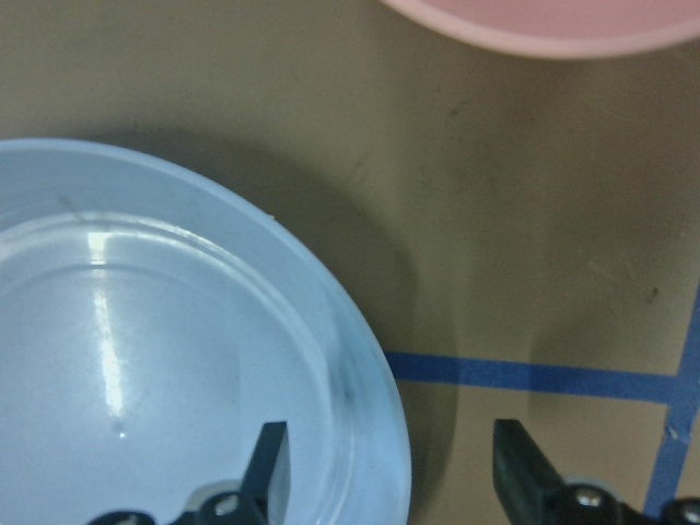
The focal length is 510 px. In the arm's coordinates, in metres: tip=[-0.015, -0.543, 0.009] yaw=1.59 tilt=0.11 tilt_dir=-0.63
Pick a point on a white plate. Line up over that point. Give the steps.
White plate: pixel (171, 323)
Spot straight below the gripper: (390, 449)
Offset right in the picture ≈ -0.070 m
Offset up in the picture ≈ 0.039 m
Picture right, in the arm's axes = (cos(yaw), sin(yaw)) = (cos(1.59), sin(1.59)) = (-0.019, 1.000)
Picture up, in the arm's axes = (-sin(yaw), cos(yaw)) = (-1.000, -0.019)
Move = offset right × picture right + offset up × picture up = -0.070 × (-0.019, 1.000) + 0.039 × (-1.000, -0.019) = (-0.038, -0.071) m
New position = tip + move = (-0.015, -0.543) + (-0.038, -0.071) = (-0.053, -0.614) m
Distance to move = √((-0.038)² + (-0.071)²) = 0.081 m
Lined up to begin with (within 0.02 m)? 0.081 ≥ 0.02, so no
